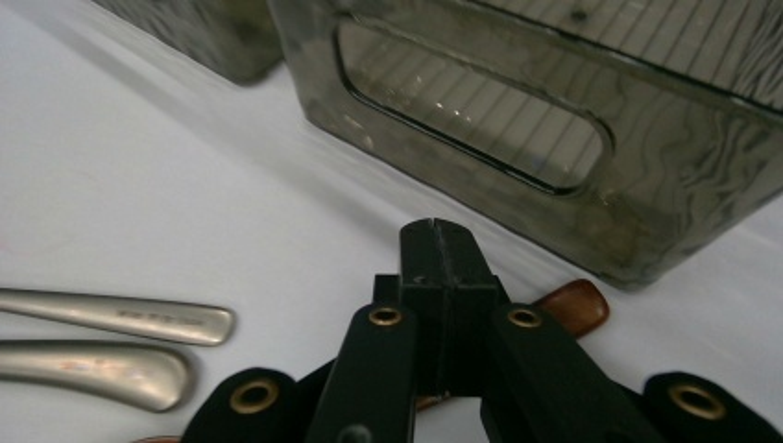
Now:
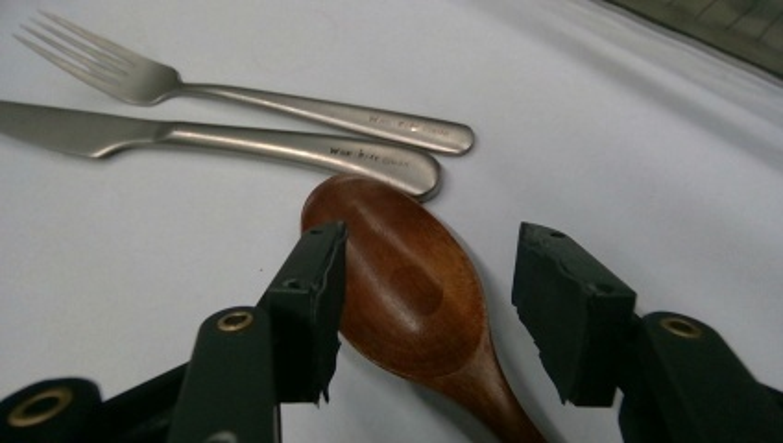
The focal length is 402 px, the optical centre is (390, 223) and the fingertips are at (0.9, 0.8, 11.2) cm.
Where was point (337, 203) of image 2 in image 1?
out of view
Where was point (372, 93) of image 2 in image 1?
[134, 274]
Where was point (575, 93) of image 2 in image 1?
[339, 256]
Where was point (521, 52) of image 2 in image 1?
[290, 211]
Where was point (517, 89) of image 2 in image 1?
[283, 256]
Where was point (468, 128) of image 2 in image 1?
[229, 311]
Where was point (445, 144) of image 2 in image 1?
[205, 333]
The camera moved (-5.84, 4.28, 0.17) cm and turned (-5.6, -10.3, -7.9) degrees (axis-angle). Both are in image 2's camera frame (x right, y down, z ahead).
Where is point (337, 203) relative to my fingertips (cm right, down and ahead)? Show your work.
Same point in image 1: out of view, so can't triangulate
Depth by eye ~ 11.2 cm
Right of the camera = (x - centre x) * depth / focal length = (337 - 390) * 11.2 / 402 = -1.5 cm
Down from the camera = (y - centre y) * depth / focal length = (203 - 223) * 11.2 / 402 = -0.6 cm
From the fingertips = (right, down, depth) - fingertips = (-1.5, -0.6, 11.2) - (0.9, 0.8, 11.2) = (-2.4, -1.4, 0.0) cm
Would closing now pinch that exact spot? maybe
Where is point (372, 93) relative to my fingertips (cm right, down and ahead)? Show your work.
Same point in image 1: (134, 274)
Lens distortion: small
Without the rotation = (134, 274) rotated by (5.6, 10.3, 7.9) degrees = (225, 204)
Shift in x = 225 - 372 = -147 px
Pixels from centre = 225 - 390 = -165 px
Depth = (focal length * move right - pixels from centre * move ahead) / shift = (402 * (-5.84) - (-165) * 0.17) / (-147) = (-2347.68 - (-28.05)) / (-147) = -2319.63 / (-147) = 15.8 cm
Right of the camera = (x - centre x) * depth / focal length = (372 - 390) * 15.8 / 402 = -0.7 cm
Down from the camera = (y - centre y) * depth / focal length = (93 - 223) * 15.8 / 402 = -5.1 cm
From the fingertips = (right, down, depth) - fingertips = (-0.7, -5.1, 15.8) - (0.9, 0.8, 11.2) = (-1.6, -5.9, 4.6) cm
Would closing now pinch that exact spot? no
